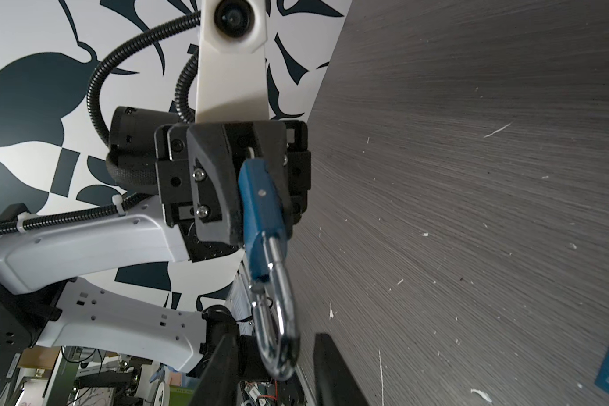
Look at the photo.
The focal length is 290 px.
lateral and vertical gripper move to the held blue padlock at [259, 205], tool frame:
left by 0.5 cm / up by 3.1 cm
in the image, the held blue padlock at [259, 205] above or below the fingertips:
above
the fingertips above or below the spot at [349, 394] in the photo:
above
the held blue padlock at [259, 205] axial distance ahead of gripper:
3.1 cm
